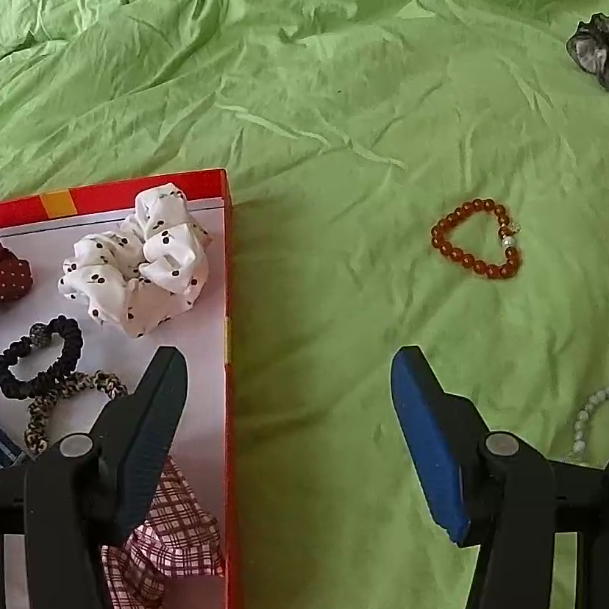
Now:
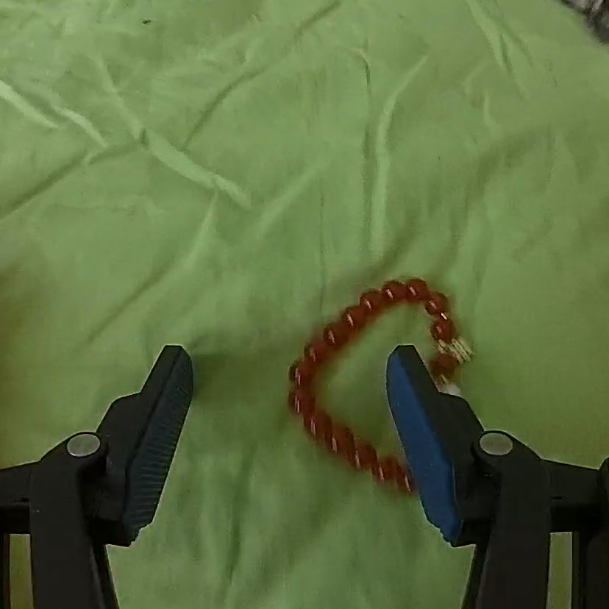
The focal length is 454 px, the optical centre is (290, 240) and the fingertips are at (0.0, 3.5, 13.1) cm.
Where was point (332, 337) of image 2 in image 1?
[450, 219]
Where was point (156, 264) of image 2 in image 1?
[364, 193]
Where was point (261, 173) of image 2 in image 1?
[411, 157]
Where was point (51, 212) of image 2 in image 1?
[303, 173]
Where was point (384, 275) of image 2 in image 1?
[472, 197]
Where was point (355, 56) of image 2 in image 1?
[452, 109]
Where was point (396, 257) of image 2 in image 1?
[478, 190]
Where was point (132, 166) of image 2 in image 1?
[345, 155]
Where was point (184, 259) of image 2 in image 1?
[377, 190]
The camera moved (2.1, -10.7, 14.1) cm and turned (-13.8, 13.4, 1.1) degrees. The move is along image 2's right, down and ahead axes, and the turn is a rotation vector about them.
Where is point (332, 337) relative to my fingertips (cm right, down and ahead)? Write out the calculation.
Match in image 1: (450, 219)
Lens distortion: small
Without the rotation = (450, 219) rotated by (13.8, -13.4, -1.1) degrees = (340, 108)
Shift in y = 108 − 337 = -229 px
Pixels from centre = 108 − 240 = -132 px
Depth = (focal length × move down − pixels from centre × move ahead) ÷ shift = (454 × (-10.7) − (-132) × 14.1) ÷ (-229) = (-4857.8 − (-1861.2)) ÷ (-229) = -2996.6 ÷ (-229) = 13.1 cm
Right of the camera = (x − centre x) × depth ÷ focal length = (332 − 290) × 13.1 ÷ 454 = 1.2 cm
Down from the camera = (y − centre y) × depth ÷ focal length = (337 − 240) × 13.1 ÷ 454 = 2.8 cm
Offset = (right, down, depth) − fingertips = (1.2, 2.8, 13.1) − (0.0, 3.5, 13.1) = (1.2, -0.7, 0.0) cm
Is that point where the fingertips would close? yes
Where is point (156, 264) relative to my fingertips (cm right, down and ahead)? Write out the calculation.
Match in image 1: (364, 193)
Lens distortion: small
Without the rotation = (364, 193) rotated by (13.8, -13.4, -1.1) degrees = (256, 78)
Shift in y = 78 − 264 = -186 px
Pixels from centre = 78 − 240 = -162 px
Depth = (focal length × move down − pixels from centre × move ahead) ÷ shift = (454 × (-10.7) − (-162) × 14.1) ÷ (-186) = (-4857.8 − (-2284.2)) ÷ (-186) = -2573.6 ÷ (-186) = 13.8 cm
Right of the camera ≈ -4.3 cm
Down from the camera ≈ 0.8 cm
Offset = (right, down, depth) − fingertips = (-4.3, 0.8, 13.8) − (0.0, 3.5, 13.1) = (-4.3, -2.7, 0.7) cm
Is that point where the fingertips would close? no
